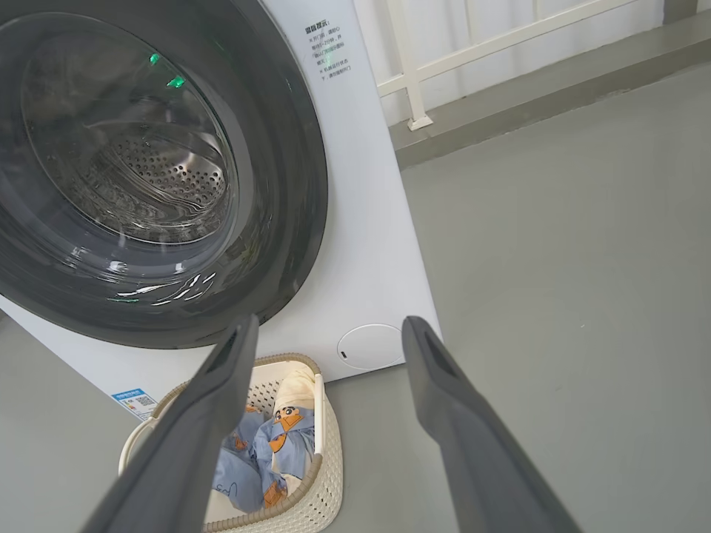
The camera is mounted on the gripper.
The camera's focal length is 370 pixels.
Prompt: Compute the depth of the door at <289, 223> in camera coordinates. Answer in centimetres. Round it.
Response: Approx. 37 centimeters

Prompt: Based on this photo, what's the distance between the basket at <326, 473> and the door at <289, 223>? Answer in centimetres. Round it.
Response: Approx. 28 centimeters

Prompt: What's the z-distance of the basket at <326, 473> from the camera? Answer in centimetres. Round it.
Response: Approx. 40 centimeters

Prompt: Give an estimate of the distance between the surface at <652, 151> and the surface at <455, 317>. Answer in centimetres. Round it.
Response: Approx. 59 centimeters

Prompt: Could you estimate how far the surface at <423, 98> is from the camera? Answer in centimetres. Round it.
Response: Approx. 125 centimeters

